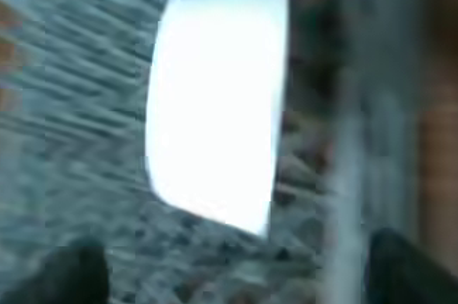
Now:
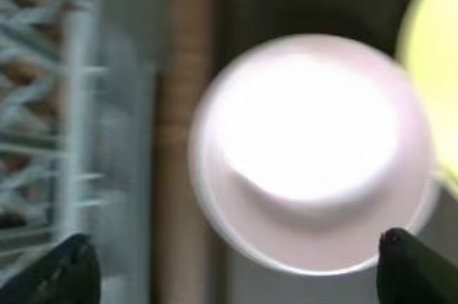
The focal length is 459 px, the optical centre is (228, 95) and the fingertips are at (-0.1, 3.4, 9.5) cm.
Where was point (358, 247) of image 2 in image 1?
out of view
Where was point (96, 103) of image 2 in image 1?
[363, 150]
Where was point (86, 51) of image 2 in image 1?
[352, 104]
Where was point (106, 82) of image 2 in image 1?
[371, 132]
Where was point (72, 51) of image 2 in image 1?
[339, 105]
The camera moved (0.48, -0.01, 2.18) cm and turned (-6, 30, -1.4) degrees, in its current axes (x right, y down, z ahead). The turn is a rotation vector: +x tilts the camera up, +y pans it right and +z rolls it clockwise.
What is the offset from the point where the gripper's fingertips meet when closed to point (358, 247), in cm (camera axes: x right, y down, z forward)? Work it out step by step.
Same point in image 1: out of view, so can't triangulate
Depth ≈ 23.7 cm
Right of the camera = (x - centre x) * depth / focal length = (358 - 228) * 23.7 / 459 = 6.7 cm
Down from the camera = (y - centre y) * depth / focal length = (247 - 95) * 23.7 / 459 = 7.8 cm
Offset = (right, down, depth) - fingertips = (6.7, 7.8, 23.7) - (-0.1, 3.4, 9.5) = (6.8, 4.4, 14.2) cm
Is that point where the fingertips would close? no
